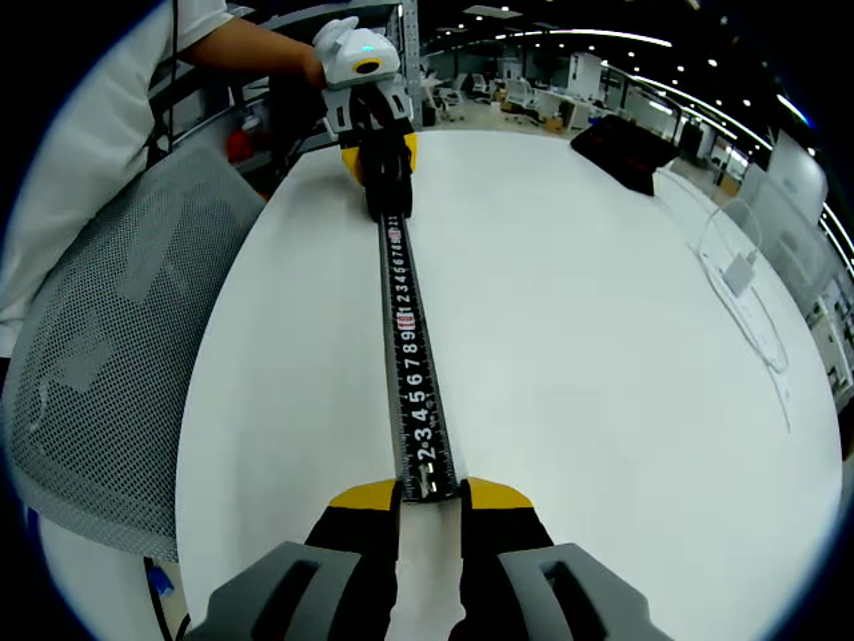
The tape measure at 429,474 measures twenty-five millimetres across.
